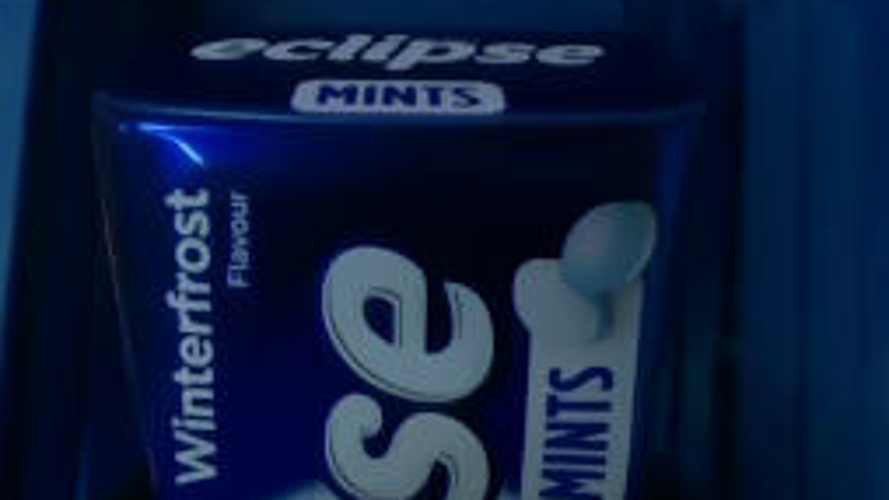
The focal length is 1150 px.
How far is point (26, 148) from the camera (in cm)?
13.2
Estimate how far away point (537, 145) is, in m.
0.067
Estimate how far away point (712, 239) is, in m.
0.141
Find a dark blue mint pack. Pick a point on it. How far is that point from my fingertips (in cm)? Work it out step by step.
Where the fingertips would meet: at (424, 464), depth: about 9.9 cm
Dark blue mint pack: at (393, 194), depth: about 6.7 cm
Forward = object depth - fingertip depth = 6.7 - 9.9 = -3.2 cm
Right of the fingertips: about -0.2 cm
Down from the fingertips: about -2.6 cm
Distance = sqrt(forward^2 + right^2 + down^2) = sqrt((-3.2)^2 + (-0.2)^2 + (-2.6)^2) = 4.1 cm
